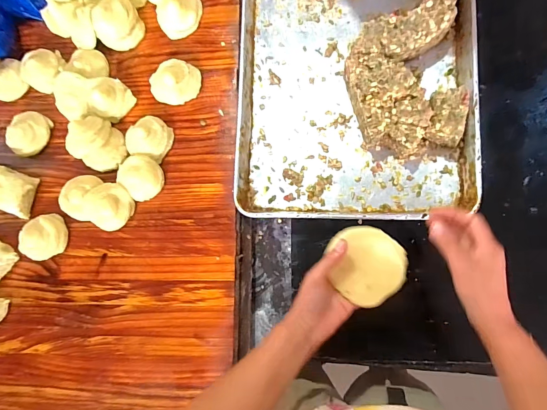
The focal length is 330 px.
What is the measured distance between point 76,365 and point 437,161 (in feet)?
2.417

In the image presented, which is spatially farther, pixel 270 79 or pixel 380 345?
pixel 270 79

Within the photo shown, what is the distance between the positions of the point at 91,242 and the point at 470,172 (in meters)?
0.674

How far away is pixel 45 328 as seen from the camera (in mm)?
618

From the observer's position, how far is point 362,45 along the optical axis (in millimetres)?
547

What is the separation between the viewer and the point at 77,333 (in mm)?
608

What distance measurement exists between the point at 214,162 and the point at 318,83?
0.801 ft

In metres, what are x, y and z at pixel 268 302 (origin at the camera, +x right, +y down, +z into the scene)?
(-0.007, 0.177, 0.602)

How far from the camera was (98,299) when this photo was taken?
0.601 m

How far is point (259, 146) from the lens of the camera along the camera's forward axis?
61.6 centimetres

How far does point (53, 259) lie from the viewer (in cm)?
63.1

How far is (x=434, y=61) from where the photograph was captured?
58.5 cm

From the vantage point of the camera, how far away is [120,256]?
2.008ft

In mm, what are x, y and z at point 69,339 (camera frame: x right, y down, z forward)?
(-360, 240, 613)

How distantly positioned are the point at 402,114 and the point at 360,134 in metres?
0.084

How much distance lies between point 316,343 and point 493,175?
41.8 cm

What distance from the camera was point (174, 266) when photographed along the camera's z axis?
0.594 meters

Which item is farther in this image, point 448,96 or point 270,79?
point 270,79

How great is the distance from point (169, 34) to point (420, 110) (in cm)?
48.1

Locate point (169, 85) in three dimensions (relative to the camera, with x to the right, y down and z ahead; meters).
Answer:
(-0.182, -0.212, 0.596)
